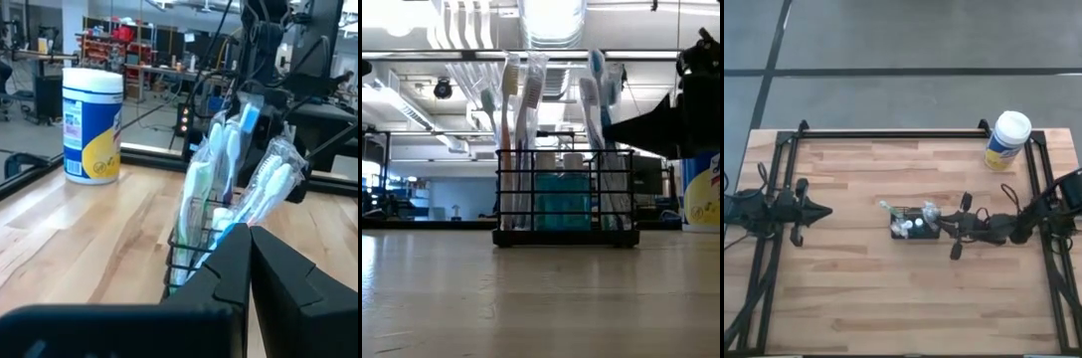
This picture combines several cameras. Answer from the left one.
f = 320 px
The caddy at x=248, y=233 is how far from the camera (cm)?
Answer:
9.5
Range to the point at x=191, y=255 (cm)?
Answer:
32.9
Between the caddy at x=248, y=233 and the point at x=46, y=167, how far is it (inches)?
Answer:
27.9
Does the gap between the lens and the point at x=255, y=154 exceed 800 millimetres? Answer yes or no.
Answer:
no
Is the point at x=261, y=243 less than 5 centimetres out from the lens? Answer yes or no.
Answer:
no
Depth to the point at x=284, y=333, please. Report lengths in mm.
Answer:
66
